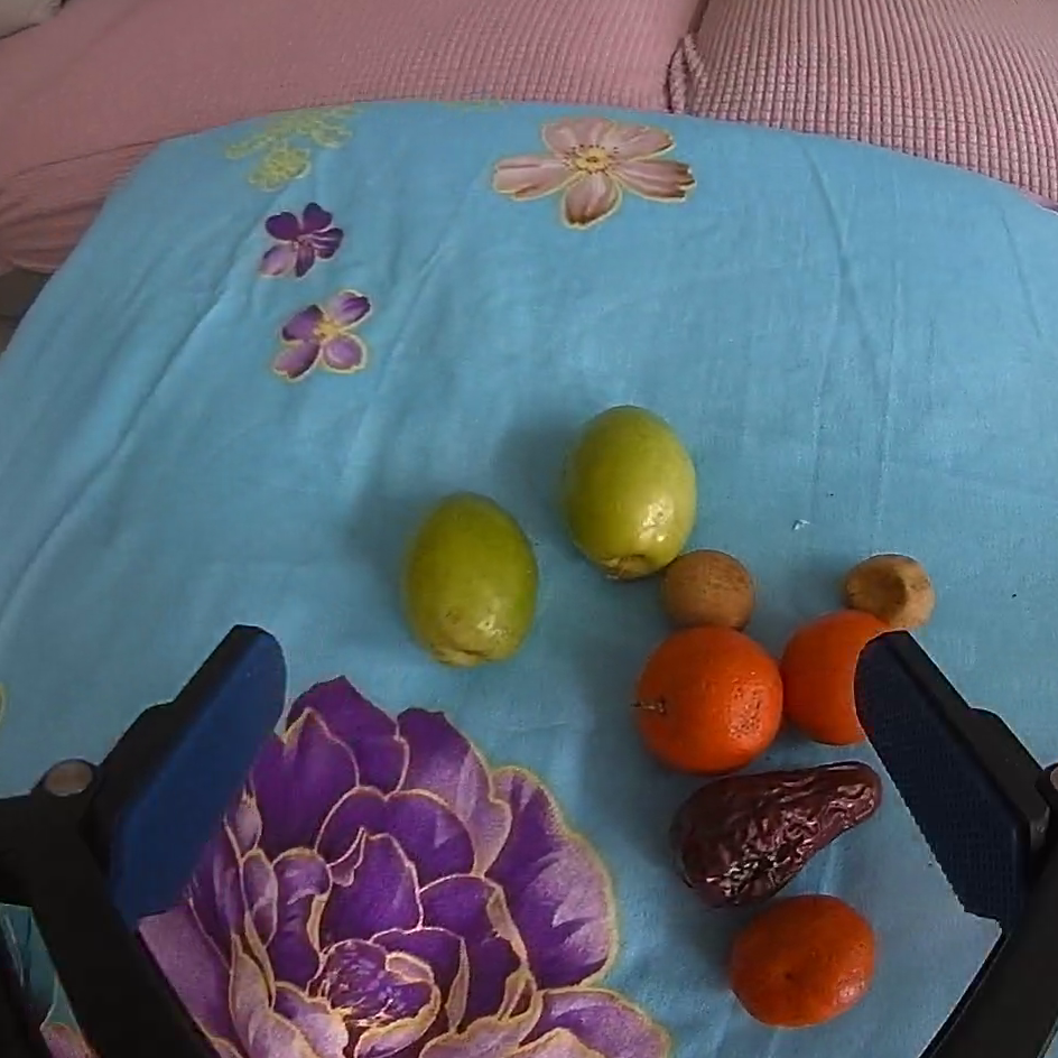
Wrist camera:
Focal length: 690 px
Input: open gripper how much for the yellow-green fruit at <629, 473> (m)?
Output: It measures about 0.037 m.
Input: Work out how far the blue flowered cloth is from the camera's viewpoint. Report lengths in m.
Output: Somewhere near 0.258 m.
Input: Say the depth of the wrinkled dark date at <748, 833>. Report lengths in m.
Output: Looks like 0.133 m.
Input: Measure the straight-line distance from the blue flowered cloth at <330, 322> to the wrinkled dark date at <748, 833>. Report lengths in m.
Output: Close to 0.227 m.
